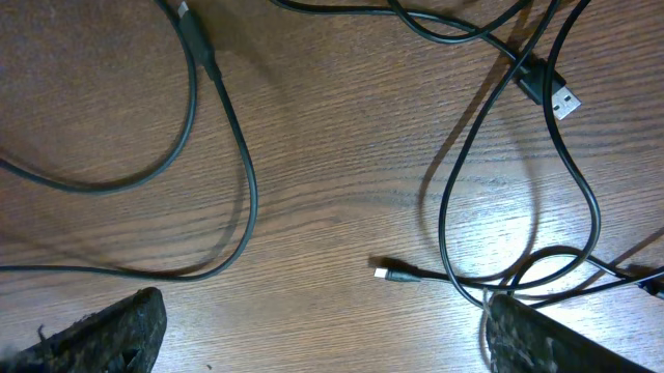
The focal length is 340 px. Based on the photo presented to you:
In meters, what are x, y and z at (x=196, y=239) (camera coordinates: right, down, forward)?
(-0.084, 0.035, 0.214)

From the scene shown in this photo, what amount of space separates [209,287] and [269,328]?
5.0 cm

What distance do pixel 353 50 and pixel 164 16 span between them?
101 millimetres

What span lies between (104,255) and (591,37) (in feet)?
1.013

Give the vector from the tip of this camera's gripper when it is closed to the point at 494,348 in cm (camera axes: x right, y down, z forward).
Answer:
(4.5, 1.0, -0.4)

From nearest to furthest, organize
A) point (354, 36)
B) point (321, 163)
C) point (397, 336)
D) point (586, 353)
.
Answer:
1. point (586, 353)
2. point (354, 36)
3. point (321, 163)
4. point (397, 336)

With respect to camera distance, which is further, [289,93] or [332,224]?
[332,224]

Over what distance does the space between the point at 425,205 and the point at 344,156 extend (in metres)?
0.055

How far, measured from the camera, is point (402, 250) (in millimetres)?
204

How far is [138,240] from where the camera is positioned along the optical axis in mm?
217

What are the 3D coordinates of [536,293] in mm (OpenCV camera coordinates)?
(128, 67, 206)

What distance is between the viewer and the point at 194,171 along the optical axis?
0.200m

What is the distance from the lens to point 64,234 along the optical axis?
221 millimetres

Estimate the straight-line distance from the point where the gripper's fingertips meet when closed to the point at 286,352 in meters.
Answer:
0.165

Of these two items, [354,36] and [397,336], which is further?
[397,336]

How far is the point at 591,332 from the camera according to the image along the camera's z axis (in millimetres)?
211

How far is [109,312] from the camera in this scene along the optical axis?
0.246 ft

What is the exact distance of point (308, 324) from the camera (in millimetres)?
226

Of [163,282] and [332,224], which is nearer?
[332,224]

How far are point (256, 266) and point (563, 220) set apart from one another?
18.5 centimetres

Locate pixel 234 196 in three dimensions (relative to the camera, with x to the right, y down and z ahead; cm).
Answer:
(-5.7, 0.7, 20.3)

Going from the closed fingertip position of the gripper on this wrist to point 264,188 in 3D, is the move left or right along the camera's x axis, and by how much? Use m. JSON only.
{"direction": "left", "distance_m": 0.038}

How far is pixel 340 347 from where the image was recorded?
230mm

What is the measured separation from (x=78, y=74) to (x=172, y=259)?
0.122 meters

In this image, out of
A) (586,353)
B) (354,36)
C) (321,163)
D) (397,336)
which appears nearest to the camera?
(586,353)

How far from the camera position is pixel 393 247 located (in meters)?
0.204

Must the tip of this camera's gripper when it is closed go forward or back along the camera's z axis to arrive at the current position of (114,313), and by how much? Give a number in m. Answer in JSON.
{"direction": "back", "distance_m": 0.020}
